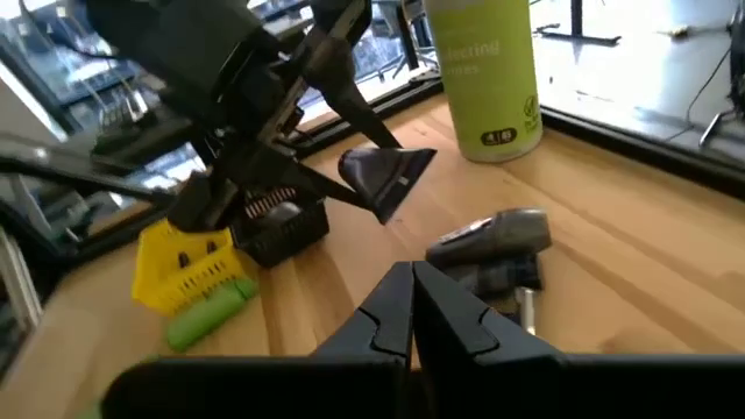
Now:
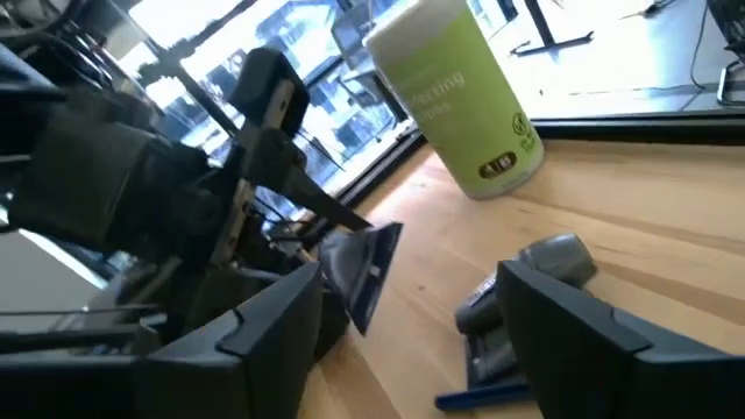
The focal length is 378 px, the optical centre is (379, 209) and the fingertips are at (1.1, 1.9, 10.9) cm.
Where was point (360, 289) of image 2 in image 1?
[386, 192]
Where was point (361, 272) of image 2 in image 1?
[390, 180]
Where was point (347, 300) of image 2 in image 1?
[372, 199]
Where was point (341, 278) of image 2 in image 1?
[364, 183]
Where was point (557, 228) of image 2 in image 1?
[532, 204]
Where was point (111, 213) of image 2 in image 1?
[218, 74]
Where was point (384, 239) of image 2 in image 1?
[417, 158]
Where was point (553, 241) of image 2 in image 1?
[526, 212]
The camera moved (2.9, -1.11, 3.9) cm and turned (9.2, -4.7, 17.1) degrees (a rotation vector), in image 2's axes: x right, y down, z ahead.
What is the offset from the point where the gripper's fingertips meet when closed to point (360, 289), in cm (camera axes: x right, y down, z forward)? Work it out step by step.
Same point in image 1: (386, 192)
Lens distortion: small
Without the rotation = (386, 192) rotated by (-9.2, 4.7, -17.1) degrees = (421, 246)
Shift in x = 421 - 360 = 61 px
Pixels from centre = 421 - 379 = 42 px
Depth = (focal length × move right - pixels from centre × move ahead) / shift = (378 × 2.9 - 42 × 3.9) / 61 = (1096.2 - 163.8) / 61 = 932.4 / 61 = 15.3 cm
Right of the camera = (x - centre x) × depth / focal length = (360 - 379) × 15.3 / 378 = -0.8 cm
Down from the camera = (y - centre y) × depth / focal length = (289 - 209) × 15.3 / 378 = 3.2 cm
From the fingertips = (right, down, depth) - fingertips = (-0.8, 3.2, 15.3) - (1.1, 1.9, 10.9) = (-1.9, 1.3, 4.4) cm
Between the fingers? no
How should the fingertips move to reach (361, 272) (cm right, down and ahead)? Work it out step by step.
Same point in image 1: (390, 180)
Lens distortion: small
Without the rotation = (390, 180) rotated by (-9.2, 4.7, -17.1) degrees = (421, 233)
Shift in x = 421 - 361 = 60 px
Pixels from centre = 421 - 379 = 42 px
Depth = (focal length × move right - pixels from centre × move ahead) / shift = (378 × 2.9 - 42 × 3.9) / 60 = (1096.2 - 163.8) / 60 = 932.4 / 60 = 15.5 cm
Right of the camera = (x - centre x) × depth / focal length = (361 - 379) × 15.5 / 378 = -0.7 cm
Down from the camera = (y - centre y) × depth / focal length = (272 - 209) × 15.5 / 378 = 2.6 cm
From the fingertips = (right, down, depth) - fingertips = (-0.7, 2.6, 15.5) - (1.1, 1.9, 10.9) = (-1.8, 0.7, 4.6) cm
Between the fingers? no
